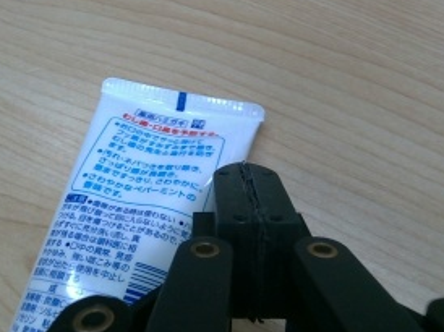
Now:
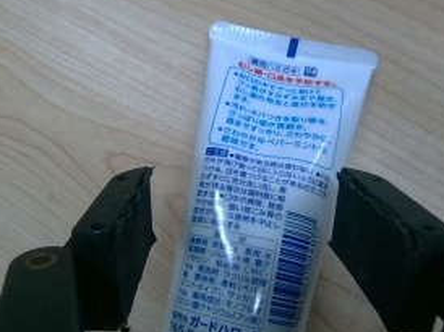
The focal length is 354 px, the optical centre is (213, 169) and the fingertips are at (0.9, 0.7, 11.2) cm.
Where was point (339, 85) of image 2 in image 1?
[222, 135]
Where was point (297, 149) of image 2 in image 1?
[162, 196]
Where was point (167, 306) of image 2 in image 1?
out of view
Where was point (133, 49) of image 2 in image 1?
[11, 110]
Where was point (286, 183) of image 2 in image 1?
[141, 232]
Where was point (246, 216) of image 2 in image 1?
[89, 267]
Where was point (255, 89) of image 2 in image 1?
[135, 139]
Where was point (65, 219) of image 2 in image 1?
out of view
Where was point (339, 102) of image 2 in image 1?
[218, 151]
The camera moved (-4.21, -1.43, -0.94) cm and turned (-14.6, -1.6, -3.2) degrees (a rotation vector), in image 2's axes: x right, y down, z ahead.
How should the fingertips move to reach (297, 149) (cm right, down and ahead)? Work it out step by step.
Same point in image 1: (162, 196)
Lens distortion: small
With the camera's turn undone = (162, 196) rotated by (14.6, 1.6, 3.2) degrees = (173, 102)
Shift in x = 173 - 297 = -124 px
Pixels from centre = 173 - 213 = -40 px
Depth = (focal length * move right - pixels from centre * move ahead) / shift = (354 * (-4.21) - (-40) * (-0.94)) / (-124) = (-1490.34 - 37.6) / (-124) = -1527.94 / (-124) = 12.3 cm
Right of the camera = (x - centre x) * depth / focal length = (297 - 213) * 12.3 / 354 = 2.9 cm
Down from the camera = (y - centre y) * depth / focal length = (149 - 169) * 12.3 / 354 = -0.7 cm
Offset = (right, down, depth) - fingertips = (2.9, -0.7, 12.3) - (0.9, 0.7, 11.2) = (2.0, -1.4, 1.1) cm
Between the fingers? maybe
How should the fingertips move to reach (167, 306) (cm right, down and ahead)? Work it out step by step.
Same point in image 1: out of view, so can't triangulate
Depth: about 12.0 cm
Right of the camera = (x - centre x) * depth / focal length = (167 - 213) * 12.0 / 354 = -1.6 cm
Down from the camera = (y - centre y) * depth / focal length = (306 - 169) * 12.0 / 354 = 4.6 cm
Offset = (right, down, depth) - fingertips = (-1.6, 4.6, 12.0) - (0.9, 0.7, 11.2) = (-2.5, 3.9, 0.8) cm
Between the fingers? no
